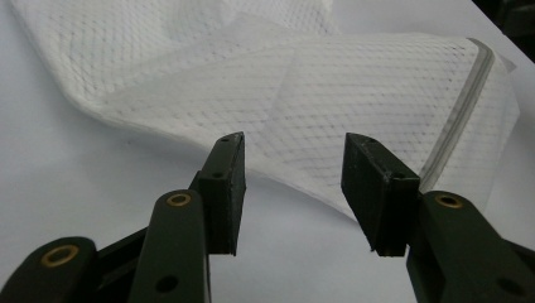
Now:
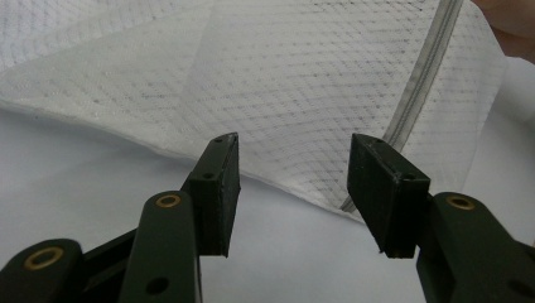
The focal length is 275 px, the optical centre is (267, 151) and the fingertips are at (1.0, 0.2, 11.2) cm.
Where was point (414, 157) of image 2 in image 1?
[447, 187]
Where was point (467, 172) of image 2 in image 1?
[488, 196]
